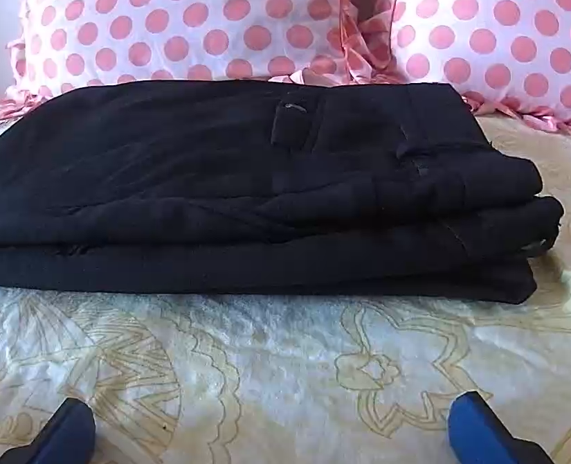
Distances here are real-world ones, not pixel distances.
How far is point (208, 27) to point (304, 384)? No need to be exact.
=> 41 centimeters
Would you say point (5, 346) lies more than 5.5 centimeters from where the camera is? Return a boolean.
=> true
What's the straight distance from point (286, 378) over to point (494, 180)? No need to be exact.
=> 11 centimeters
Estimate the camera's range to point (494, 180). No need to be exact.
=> 15 centimeters
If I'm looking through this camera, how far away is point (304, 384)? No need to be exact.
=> 12 centimeters
